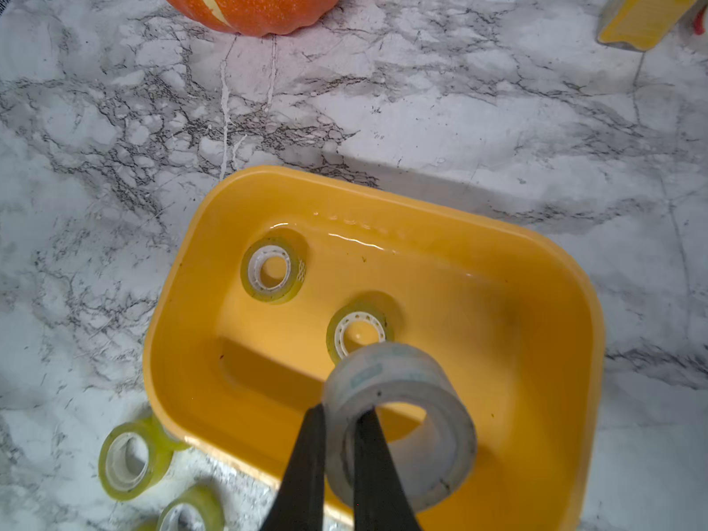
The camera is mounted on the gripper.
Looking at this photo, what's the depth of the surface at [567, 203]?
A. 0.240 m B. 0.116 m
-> A
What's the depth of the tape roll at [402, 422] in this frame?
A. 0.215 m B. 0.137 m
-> A
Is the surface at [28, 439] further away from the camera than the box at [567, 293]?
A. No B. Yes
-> B
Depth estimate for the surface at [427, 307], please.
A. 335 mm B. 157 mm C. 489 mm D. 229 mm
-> D
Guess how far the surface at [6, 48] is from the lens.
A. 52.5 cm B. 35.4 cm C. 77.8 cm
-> B
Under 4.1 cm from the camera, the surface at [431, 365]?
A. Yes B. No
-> B
